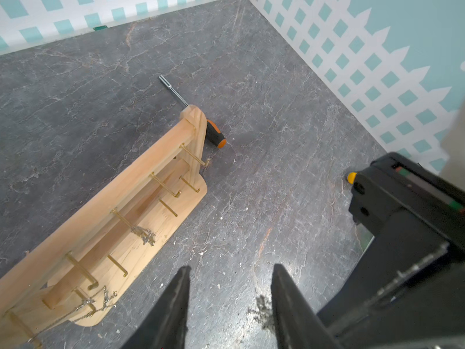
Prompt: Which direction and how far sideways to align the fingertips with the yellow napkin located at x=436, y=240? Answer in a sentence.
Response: There isn't a yellow napkin in this view.

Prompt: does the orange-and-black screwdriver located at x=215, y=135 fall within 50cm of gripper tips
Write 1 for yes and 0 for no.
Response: 1

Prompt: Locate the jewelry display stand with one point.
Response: x=118, y=208

